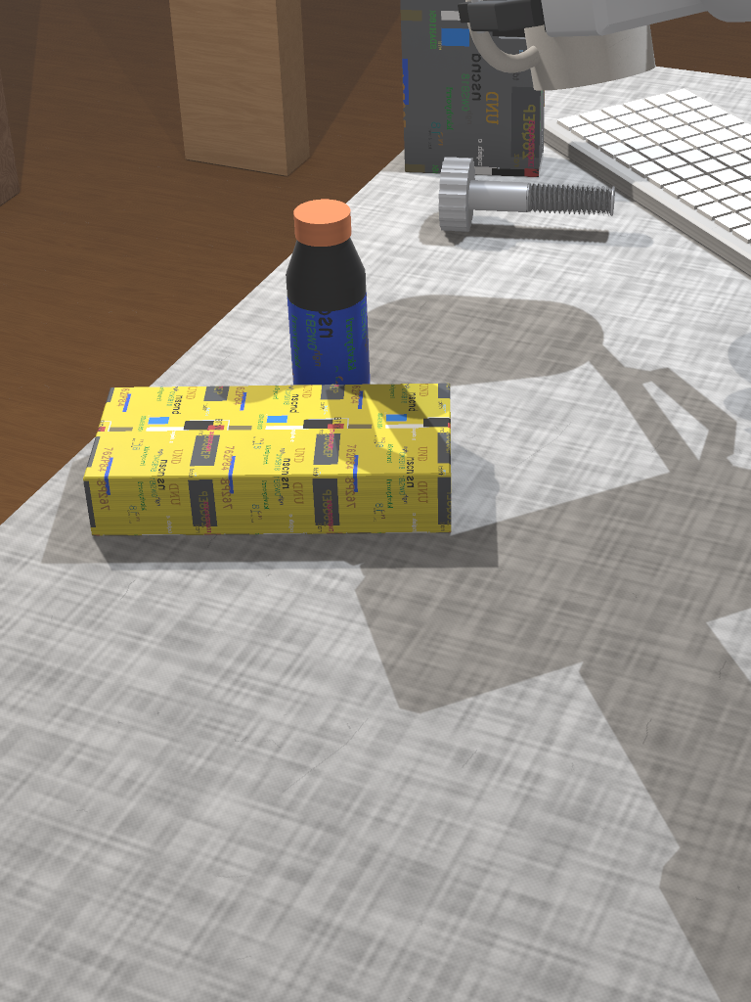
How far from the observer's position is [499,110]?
47.66 inches

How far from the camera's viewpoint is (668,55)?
3.250 m

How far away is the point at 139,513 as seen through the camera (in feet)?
2.913

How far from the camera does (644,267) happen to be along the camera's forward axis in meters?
1.118

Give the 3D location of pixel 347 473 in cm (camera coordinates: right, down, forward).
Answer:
(-1.4, -1.4, 87.2)

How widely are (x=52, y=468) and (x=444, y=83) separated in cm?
109.9

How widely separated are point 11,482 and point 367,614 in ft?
4.570

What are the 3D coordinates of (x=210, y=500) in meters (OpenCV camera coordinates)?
(-0.082, 0.000, 0.882)

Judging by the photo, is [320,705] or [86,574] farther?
[86,574]

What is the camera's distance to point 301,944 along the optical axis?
673 mm

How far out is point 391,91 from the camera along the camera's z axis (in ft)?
10.339

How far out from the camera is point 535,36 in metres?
0.978

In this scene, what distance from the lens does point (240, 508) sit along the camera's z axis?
0.884m

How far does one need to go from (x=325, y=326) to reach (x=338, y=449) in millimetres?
86

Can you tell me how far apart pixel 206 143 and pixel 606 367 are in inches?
78.18

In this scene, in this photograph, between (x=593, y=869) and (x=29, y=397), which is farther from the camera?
(x=29, y=397)

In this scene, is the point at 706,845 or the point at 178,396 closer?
the point at 706,845
